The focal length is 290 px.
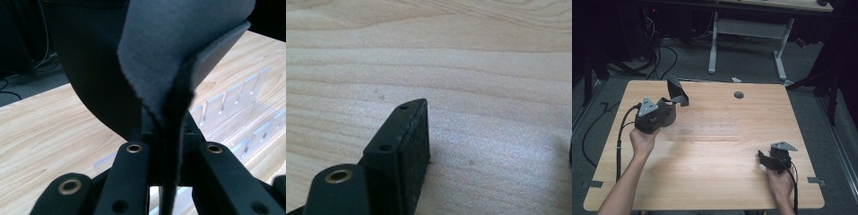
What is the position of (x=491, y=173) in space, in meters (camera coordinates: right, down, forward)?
(0.023, 0.024, 0.103)

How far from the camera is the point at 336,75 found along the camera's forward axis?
0.135 meters

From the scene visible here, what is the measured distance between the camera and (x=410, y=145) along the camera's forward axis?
0.076 m

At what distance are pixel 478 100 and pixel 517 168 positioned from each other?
1.26 inches

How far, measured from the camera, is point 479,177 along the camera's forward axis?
0.103 meters

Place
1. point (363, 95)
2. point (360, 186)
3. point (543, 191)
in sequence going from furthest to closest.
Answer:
1. point (363, 95)
2. point (543, 191)
3. point (360, 186)

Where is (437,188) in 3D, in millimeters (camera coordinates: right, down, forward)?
(3, 29, 104)

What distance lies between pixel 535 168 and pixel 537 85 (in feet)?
0.120

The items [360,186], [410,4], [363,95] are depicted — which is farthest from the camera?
[410,4]

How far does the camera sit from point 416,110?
3.44 inches

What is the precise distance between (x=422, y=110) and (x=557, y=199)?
0.056 metres

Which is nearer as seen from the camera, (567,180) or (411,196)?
(411,196)

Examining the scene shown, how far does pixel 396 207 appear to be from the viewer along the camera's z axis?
0.071 metres

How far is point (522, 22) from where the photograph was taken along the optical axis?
0.452 feet

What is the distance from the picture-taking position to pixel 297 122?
0.410 ft

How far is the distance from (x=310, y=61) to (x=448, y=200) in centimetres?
8.8

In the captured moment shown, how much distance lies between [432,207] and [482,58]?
67 millimetres

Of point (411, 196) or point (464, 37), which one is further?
point (464, 37)

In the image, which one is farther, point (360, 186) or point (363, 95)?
point (363, 95)

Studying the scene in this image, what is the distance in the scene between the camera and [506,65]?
0.414 feet

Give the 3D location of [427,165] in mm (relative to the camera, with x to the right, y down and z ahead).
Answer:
(0, 21, 107)

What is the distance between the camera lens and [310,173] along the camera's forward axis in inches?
4.45

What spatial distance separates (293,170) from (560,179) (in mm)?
97
